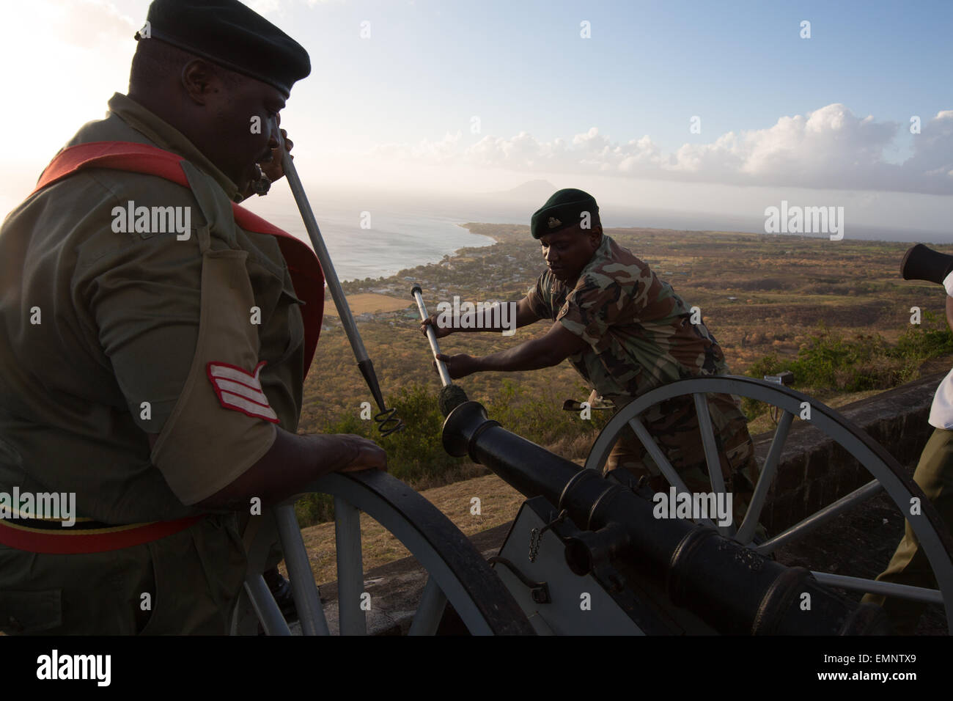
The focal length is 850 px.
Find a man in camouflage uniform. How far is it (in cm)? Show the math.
Pixel: (622, 346)
Opposite edges: (533, 215), (747, 501)
Span in the image = sqrt((747 - 533)**2 + (501 - 215)**2) = 357 px
Real span ~ 120.2 cm
Depth = focal length * real span / span in the image = 850 * 120.2 / 357 = 286.2 cm
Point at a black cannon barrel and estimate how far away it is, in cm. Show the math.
Pixel: (660, 542)
Opposite edges: (443, 428), (885, 630)
Span in the image = sqrt((885 - 443)**2 + (630 - 428)**2) = 486 px
Real span ~ 108.5 cm
Depth = focal length * real span / span in the image = 850 * 108.5 / 486 = 189.8 cm
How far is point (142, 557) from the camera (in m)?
1.540
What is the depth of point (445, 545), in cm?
154.9
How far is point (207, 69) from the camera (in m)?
1.609
